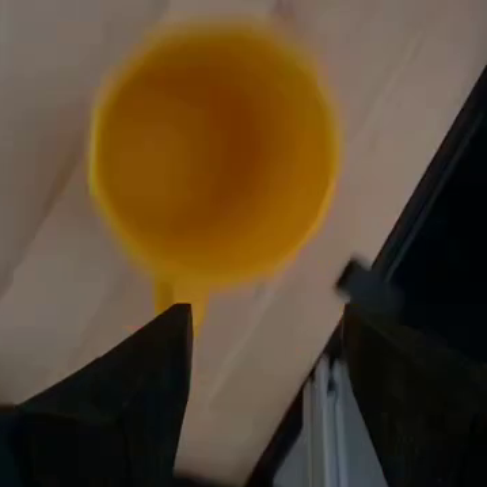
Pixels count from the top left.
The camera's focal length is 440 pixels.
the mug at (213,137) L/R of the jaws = left
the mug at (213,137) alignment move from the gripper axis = 2.1 centimetres to the left, 3.1 centimetres up
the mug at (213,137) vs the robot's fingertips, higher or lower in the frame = higher
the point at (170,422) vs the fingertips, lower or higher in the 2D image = lower
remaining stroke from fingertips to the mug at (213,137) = 14.0 centimetres
